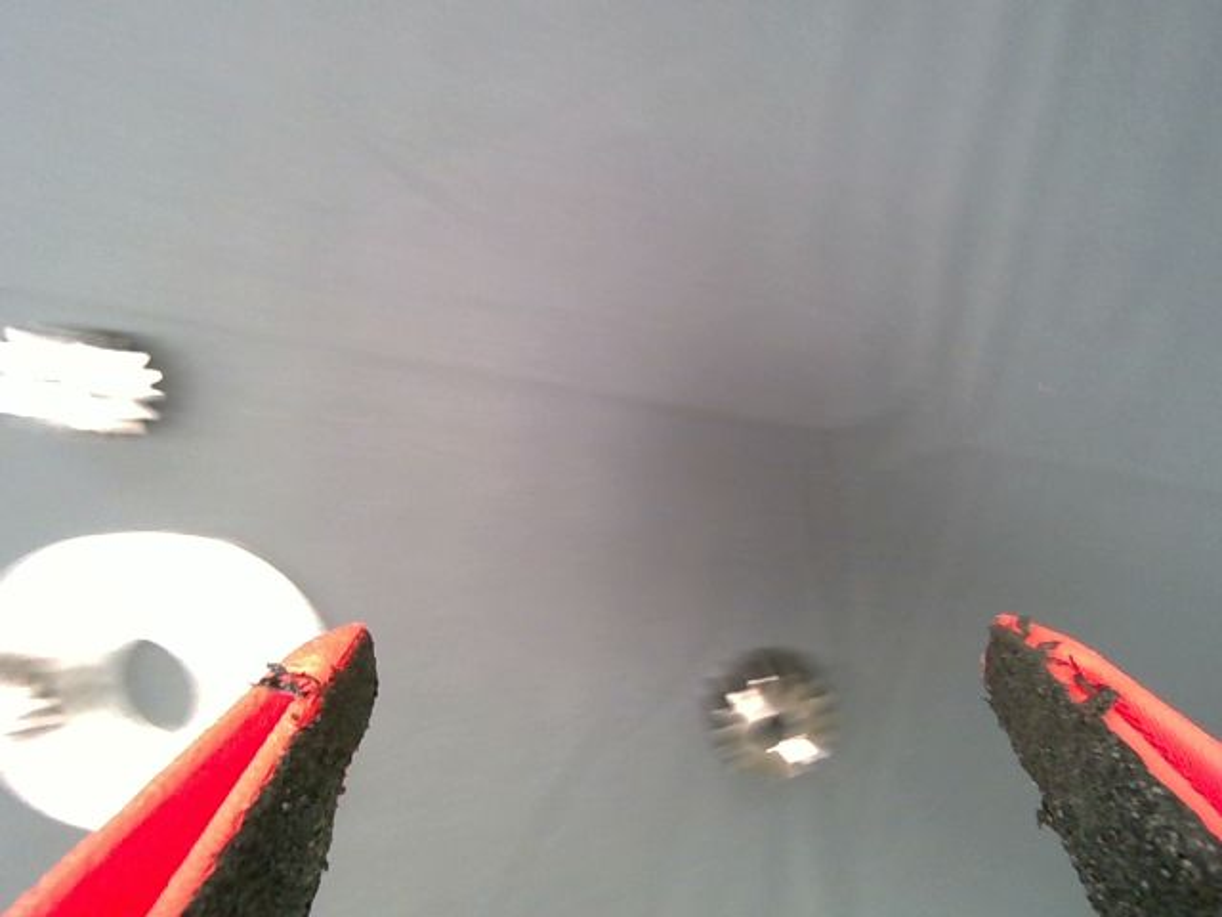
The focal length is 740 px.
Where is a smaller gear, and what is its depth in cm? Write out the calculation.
Position in the image: (770, 707)
Endpoints: (707, 712), (833, 712)
Span in the image = 833 - 707 = 126 px
Actual span ≈ 6.0 cm
Distance = focal length · actual span / span in the image = 740 · 6.0 / 126 = 35.2 cm
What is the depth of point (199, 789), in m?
0.066
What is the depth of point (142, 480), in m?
0.290
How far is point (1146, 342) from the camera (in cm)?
33.9
